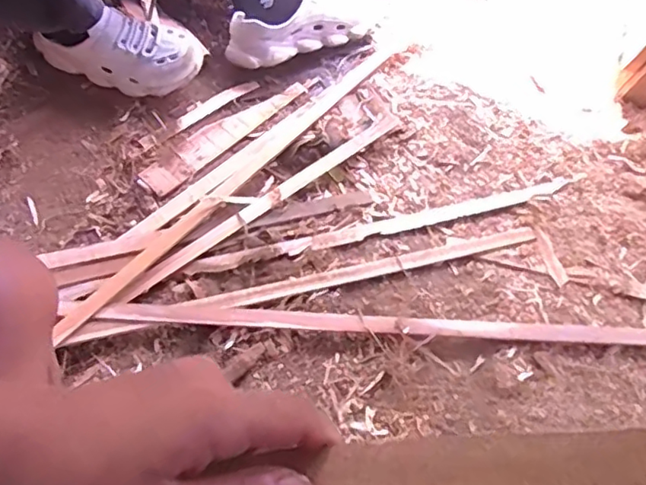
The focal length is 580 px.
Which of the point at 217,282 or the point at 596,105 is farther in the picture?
the point at 596,105

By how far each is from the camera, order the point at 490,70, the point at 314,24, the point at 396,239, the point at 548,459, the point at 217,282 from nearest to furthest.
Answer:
1. the point at 548,459
2. the point at 217,282
3. the point at 396,239
4. the point at 314,24
5. the point at 490,70

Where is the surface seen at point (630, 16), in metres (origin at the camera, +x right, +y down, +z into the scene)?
(0.681, -0.509, 1.332)

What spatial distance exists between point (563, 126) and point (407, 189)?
325 mm

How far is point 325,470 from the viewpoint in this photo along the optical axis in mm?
254

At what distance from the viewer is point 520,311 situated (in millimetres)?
856

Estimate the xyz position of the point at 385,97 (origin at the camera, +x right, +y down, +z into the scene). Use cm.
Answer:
(10.5, -25.0, 99.0)

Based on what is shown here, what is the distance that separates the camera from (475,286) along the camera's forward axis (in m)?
0.873

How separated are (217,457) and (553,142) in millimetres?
920

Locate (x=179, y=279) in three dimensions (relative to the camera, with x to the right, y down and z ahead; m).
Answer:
(-0.198, 0.048, 0.788)

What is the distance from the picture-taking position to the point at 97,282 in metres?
0.743

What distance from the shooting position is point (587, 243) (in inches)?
36.68

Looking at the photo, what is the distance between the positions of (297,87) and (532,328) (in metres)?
0.517

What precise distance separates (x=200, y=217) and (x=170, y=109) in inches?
8.68

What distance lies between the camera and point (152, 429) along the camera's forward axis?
0.227 meters

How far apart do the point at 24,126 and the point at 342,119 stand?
50.0 centimetres

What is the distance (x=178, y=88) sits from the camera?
3.006 ft

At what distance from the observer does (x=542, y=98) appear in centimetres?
107.3

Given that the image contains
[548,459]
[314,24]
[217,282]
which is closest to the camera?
[548,459]

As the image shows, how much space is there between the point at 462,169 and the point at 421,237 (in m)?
0.155

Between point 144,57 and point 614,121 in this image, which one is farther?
point 614,121

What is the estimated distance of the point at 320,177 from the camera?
34.98 inches
